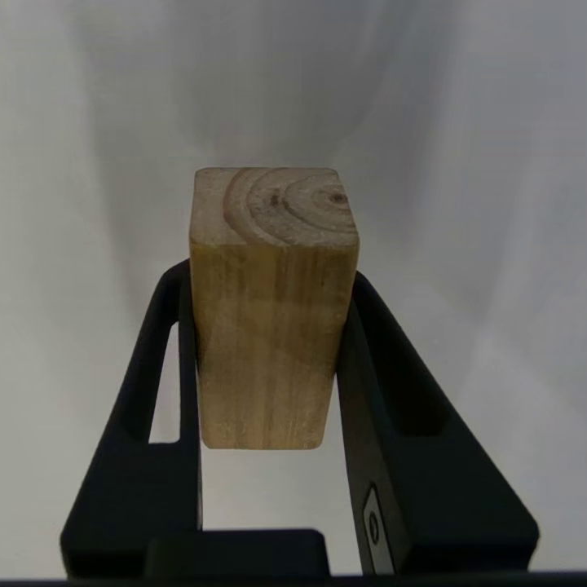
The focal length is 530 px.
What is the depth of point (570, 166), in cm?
13.7
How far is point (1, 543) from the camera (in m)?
0.25
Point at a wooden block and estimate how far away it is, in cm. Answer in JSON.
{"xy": [272, 222], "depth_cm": 9.3}
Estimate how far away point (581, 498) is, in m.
0.23
